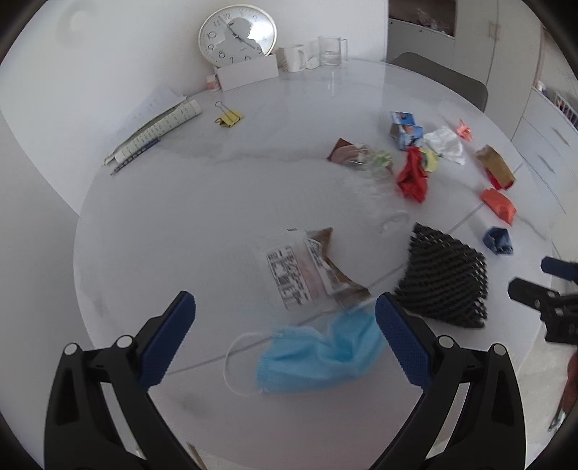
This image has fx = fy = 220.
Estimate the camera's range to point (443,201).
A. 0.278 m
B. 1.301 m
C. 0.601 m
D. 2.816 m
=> A. 0.278 m
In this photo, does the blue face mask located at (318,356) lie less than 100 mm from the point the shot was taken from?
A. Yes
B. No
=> B. No
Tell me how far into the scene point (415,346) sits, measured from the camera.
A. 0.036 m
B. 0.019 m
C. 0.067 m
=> C. 0.067 m
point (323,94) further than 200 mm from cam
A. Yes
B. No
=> A. Yes
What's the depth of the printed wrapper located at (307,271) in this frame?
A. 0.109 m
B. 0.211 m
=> B. 0.211 m
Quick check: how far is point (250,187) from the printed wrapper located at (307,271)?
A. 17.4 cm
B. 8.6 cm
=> A. 17.4 cm
